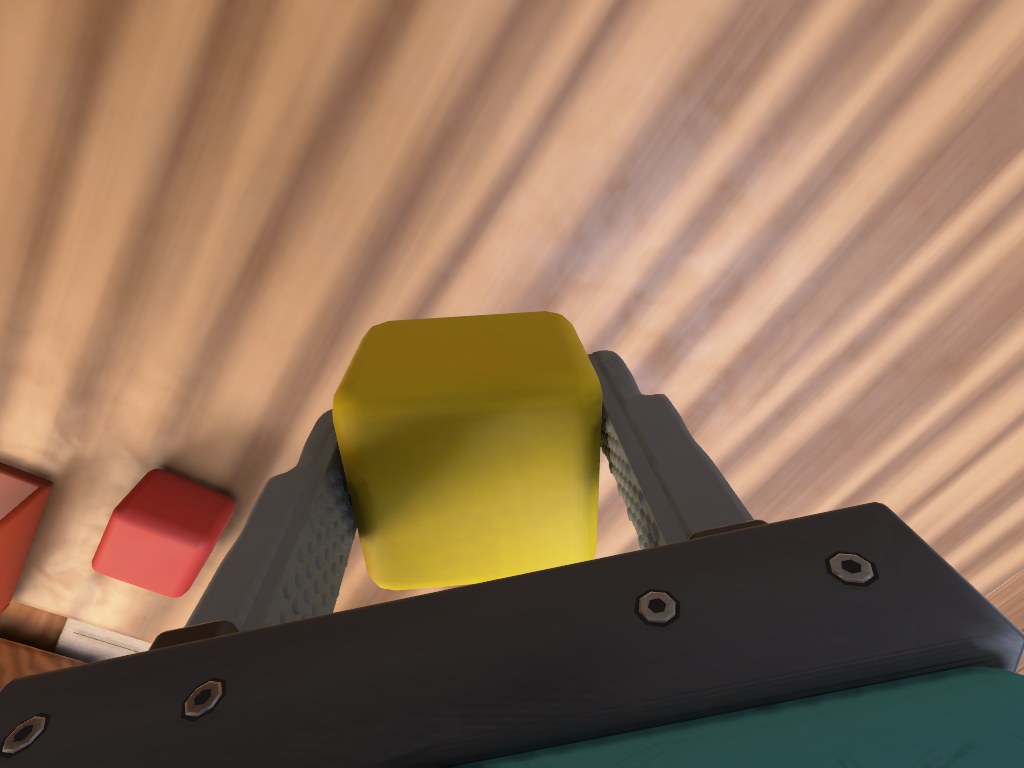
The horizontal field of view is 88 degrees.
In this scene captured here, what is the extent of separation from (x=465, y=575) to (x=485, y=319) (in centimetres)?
6.6

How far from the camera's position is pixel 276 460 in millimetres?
364

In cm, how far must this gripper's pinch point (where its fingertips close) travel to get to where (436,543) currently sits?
4.1

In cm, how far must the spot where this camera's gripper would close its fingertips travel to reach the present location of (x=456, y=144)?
18.9

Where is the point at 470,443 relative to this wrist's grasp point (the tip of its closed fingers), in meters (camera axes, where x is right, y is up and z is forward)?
(0.002, -0.005, -0.039)

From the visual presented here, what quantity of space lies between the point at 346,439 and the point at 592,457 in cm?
5.4

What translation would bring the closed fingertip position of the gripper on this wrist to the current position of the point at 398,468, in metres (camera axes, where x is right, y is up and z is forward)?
(-0.014, -0.011, -0.037)

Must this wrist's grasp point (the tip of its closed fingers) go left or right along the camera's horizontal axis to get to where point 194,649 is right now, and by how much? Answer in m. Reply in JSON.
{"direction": "left", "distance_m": 0.028}

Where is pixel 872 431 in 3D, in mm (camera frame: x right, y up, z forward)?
(263, -35, 387)

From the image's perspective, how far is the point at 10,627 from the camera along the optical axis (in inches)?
55.26

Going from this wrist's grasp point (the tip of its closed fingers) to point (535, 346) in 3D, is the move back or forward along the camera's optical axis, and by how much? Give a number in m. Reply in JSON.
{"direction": "back", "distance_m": 0.028}

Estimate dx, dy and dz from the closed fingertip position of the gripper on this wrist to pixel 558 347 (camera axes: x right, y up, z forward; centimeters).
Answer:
(2.2, 1.6, -2.9)

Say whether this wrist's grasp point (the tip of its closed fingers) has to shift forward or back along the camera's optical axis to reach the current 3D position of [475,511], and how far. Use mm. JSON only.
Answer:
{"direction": "back", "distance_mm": 31}

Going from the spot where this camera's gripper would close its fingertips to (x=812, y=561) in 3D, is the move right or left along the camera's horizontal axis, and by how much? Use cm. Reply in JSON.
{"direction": "right", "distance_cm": 4.3}

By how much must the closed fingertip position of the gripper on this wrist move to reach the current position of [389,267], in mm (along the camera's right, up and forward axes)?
(-61, 76, 158)

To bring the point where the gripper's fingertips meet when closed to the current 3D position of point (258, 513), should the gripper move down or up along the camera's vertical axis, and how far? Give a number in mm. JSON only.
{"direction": "down", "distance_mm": 19}

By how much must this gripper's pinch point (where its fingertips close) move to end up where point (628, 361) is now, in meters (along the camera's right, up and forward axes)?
(0.087, 0.022, 0.196)

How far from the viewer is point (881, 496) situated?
415 millimetres

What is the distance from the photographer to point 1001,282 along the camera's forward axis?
1.117ft

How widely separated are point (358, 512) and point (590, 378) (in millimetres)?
61
